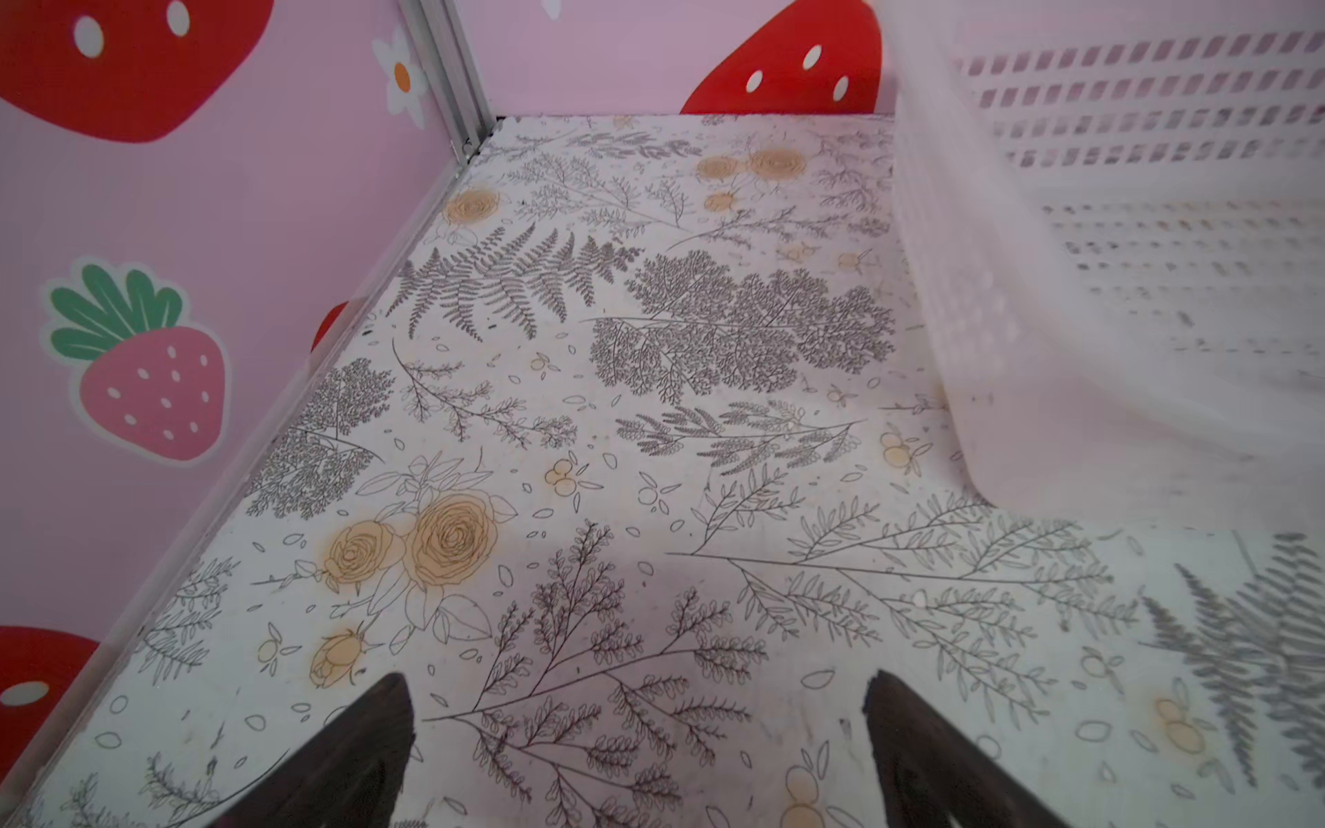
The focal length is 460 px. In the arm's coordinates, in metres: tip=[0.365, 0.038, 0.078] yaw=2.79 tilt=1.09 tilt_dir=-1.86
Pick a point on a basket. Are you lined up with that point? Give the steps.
Basket: pixel (1111, 185)
Spot straight below the gripper: (666, 734)
Offset right in the picture ≈ 0.261 m
Offset up in the picture ≈ 0.241 m
Picture right, in the arm's axes = (cos(yaw), sin(yaw)) = (cos(2.79), sin(2.79)) = (-0.939, 0.344)
Picture up, in the arm's axes = (-sin(yaw), cos(yaw)) = (-0.344, -0.939)
Move = offset right × picture right + offset up × picture up = 0.261 × (-0.939, 0.344) + 0.241 × (-0.344, -0.939) = (-0.328, -0.137) m
New position = tip + move = (0.365, 0.038) + (-0.328, -0.137) = (0.037, -0.099) m
Length of the move = √((-0.328)² + (-0.137)²) = 0.355 m
Lined up (within 0.02 m)? 0.355 ≥ 0.02, so no
